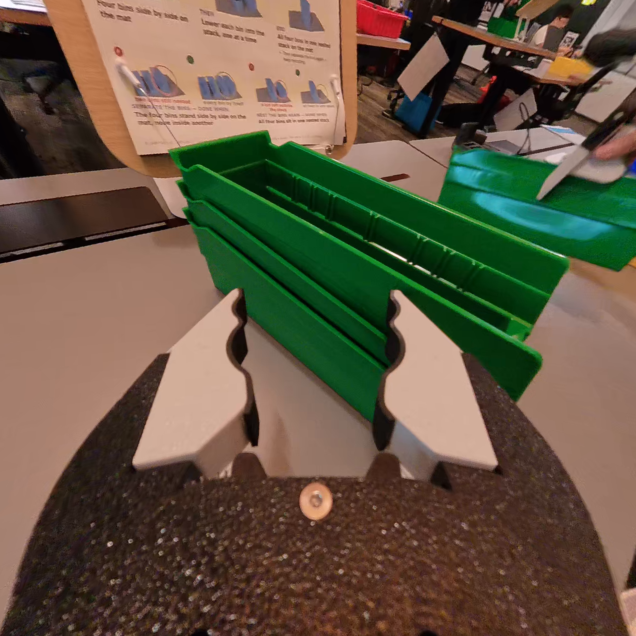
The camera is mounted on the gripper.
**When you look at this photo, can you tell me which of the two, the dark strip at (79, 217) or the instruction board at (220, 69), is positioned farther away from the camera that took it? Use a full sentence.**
Checking the dark strip at (79, 217) against the instruction board at (220, 69), the farther from the camera turns out to be the dark strip.

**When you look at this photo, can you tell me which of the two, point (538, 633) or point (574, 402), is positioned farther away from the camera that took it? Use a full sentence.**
Checking point (538, 633) against point (574, 402), the farther from the camera turns out to be point (574, 402).

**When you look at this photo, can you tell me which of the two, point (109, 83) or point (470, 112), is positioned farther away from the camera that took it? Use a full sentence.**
Checking point (109, 83) against point (470, 112), the farther from the camera turns out to be point (470, 112).

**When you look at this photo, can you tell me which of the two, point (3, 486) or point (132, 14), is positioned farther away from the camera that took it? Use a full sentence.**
Checking point (3, 486) against point (132, 14), the farther from the camera turns out to be point (132, 14).

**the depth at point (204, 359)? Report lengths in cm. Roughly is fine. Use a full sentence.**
The distance between the camera and point (204, 359) comes out to 9 cm.

